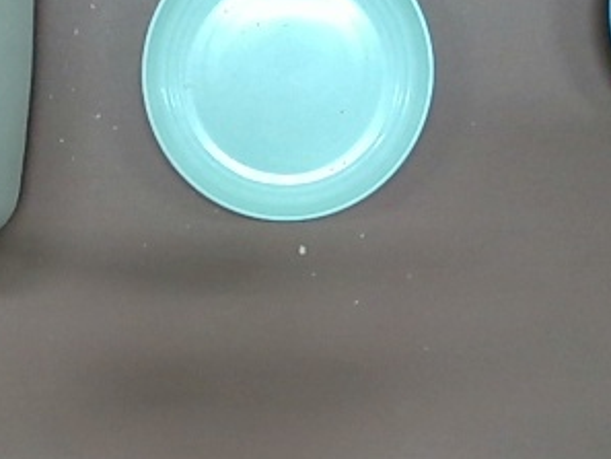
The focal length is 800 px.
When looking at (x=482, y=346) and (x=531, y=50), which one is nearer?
(x=531, y=50)

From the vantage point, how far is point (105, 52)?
56.0 centimetres

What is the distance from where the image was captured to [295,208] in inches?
22.68

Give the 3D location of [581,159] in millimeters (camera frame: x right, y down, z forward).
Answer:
(201, -51, 603)

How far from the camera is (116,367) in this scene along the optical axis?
1.995ft

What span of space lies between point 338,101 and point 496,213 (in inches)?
5.74

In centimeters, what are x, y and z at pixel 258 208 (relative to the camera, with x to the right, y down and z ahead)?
(-3.5, -1.4, 57.3)

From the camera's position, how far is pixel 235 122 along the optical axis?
571 mm

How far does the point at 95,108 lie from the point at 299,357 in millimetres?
242

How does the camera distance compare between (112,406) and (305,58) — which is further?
(112,406)

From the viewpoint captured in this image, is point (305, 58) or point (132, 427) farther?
point (132, 427)

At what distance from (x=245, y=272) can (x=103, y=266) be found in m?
0.107

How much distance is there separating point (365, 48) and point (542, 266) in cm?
21.3

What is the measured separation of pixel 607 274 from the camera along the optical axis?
622 millimetres

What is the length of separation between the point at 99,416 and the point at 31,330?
8.7 cm

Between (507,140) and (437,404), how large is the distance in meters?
0.210

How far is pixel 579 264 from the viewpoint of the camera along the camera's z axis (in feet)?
2.030

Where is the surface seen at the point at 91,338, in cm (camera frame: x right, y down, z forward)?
(-16.6, 8.4, 60.2)

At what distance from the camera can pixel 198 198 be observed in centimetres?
58.6

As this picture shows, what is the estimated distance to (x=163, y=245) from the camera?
0.592 meters

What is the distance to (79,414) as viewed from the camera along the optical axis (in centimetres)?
61.4
